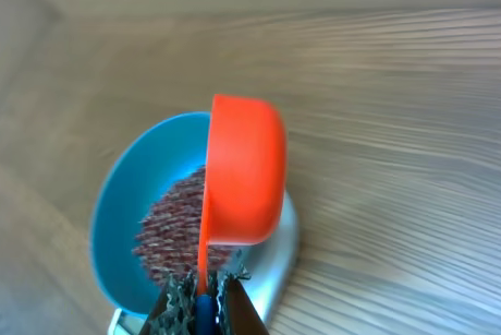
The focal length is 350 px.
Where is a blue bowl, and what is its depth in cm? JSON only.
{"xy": [165, 156], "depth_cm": 34.7}
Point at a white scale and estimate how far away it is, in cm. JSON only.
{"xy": [270, 256], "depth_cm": 28.7}
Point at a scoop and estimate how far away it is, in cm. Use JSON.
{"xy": [246, 147], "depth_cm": 11.1}
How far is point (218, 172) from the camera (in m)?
0.109
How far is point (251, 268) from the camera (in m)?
0.286
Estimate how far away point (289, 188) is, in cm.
34.3
